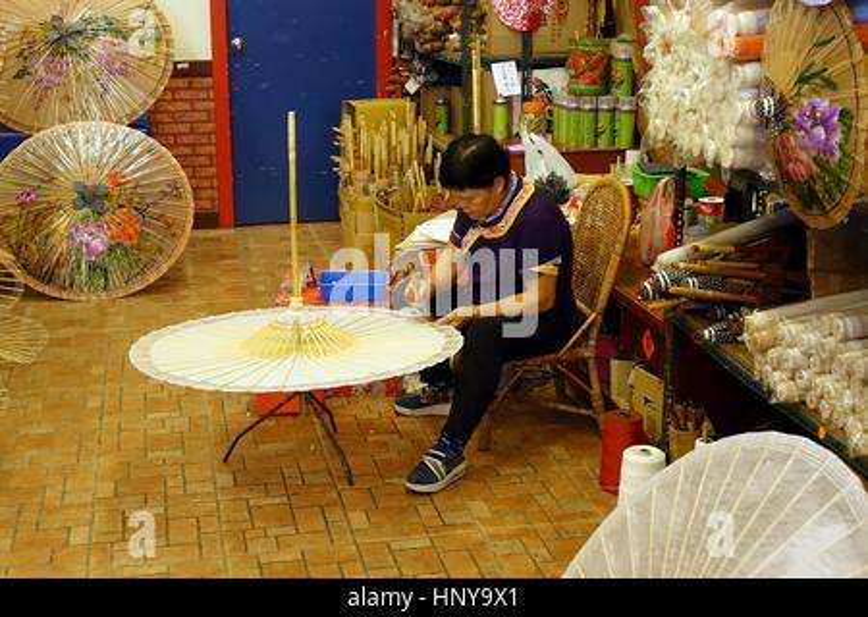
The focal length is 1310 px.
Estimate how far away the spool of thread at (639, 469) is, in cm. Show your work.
Edges: (618, 499), (666, 455)
True size: about 18.9 cm
Size in pixels = sqrt((666 - 618)^2 + (499 - 455)^2) = 65 px
Depth = focal length * true size / size in pixels = 1310 * 18.9 / 65 = 380.9 cm
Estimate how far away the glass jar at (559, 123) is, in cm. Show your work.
Edges: (559, 97), (561, 150)
True size: about 24.3 cm
Size in pixels = sqrt((561 - 559)^2 + (150 - 97)^2) = 53 px
Depth = focal length * true size / size in pixels = 1310 * 24.3 / 53 = 600.6 cm
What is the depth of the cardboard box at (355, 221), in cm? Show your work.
Edges: (357, 188), (358, 248)
True size: about 30.8 cm
Size in pixels = sqrt((358 - 357)^2 + (248 - 188)^2) = 60 px
Depth = focal length * true size / size in pixels = 1310 * 30.8 / 60 = 672.5 cm
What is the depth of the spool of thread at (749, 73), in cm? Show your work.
Edges: (749, 62), (749, 87)
True size: about 6.1 cm
Size in pixels = 87 - 62 = 25 px
Depth = focal length * true size / size in pixels = 1310 * 6.1 / 25 = 319.6 cm
